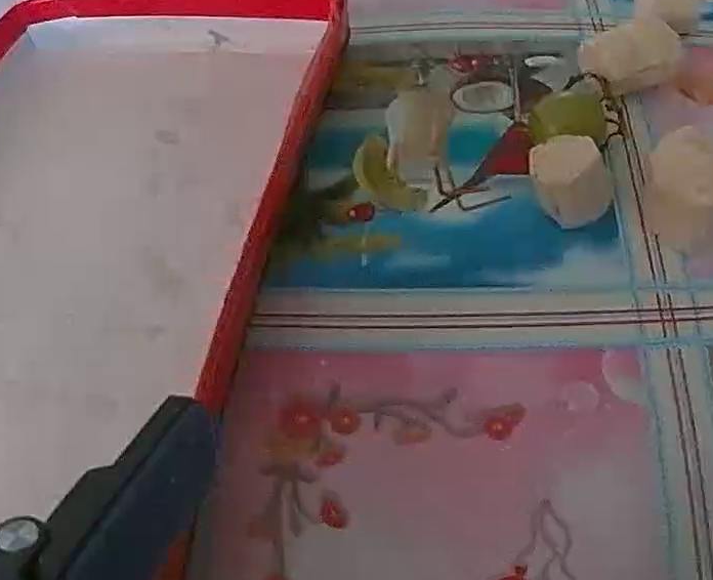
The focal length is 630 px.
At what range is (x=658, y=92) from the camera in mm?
226

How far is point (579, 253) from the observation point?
7.60 inches

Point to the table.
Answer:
(399, 438)

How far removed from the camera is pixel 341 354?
0.187 metres

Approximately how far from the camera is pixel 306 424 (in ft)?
0.580

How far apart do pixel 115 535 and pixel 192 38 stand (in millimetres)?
251

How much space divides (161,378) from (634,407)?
0.140 m

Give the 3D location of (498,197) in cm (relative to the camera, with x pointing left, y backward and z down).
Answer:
(-4.8, -20.9, -3.1)

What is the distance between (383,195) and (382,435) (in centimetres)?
8.5

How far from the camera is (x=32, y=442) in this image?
181 millimetres

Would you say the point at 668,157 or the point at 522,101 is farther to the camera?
the point at 522,101

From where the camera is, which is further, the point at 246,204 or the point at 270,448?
the point at 246,204

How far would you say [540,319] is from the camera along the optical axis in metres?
0.183

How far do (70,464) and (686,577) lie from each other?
17.7 centimetres

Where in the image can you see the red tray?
[265,140]

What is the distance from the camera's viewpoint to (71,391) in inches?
7.43

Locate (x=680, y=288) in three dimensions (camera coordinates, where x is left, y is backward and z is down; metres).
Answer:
(-0.102, -0.180, 0.001)

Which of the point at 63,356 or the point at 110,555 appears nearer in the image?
the point at 110,555

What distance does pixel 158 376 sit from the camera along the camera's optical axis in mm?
188
